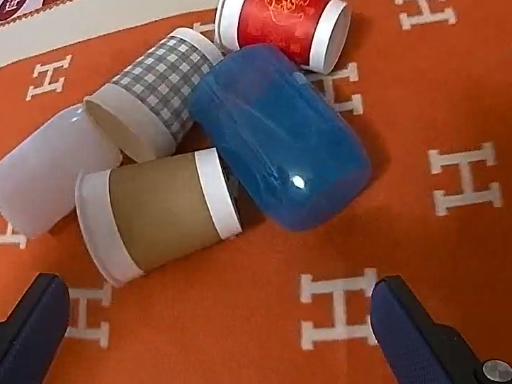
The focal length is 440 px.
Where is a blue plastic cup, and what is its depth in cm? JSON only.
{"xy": [285, 144], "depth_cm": 23.4}
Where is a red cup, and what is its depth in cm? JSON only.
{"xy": [265, 7], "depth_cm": 27.4}
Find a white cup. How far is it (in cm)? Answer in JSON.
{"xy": [32, 183], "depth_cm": 28.7}
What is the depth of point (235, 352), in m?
0.248
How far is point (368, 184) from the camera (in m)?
0.266
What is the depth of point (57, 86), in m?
0.394
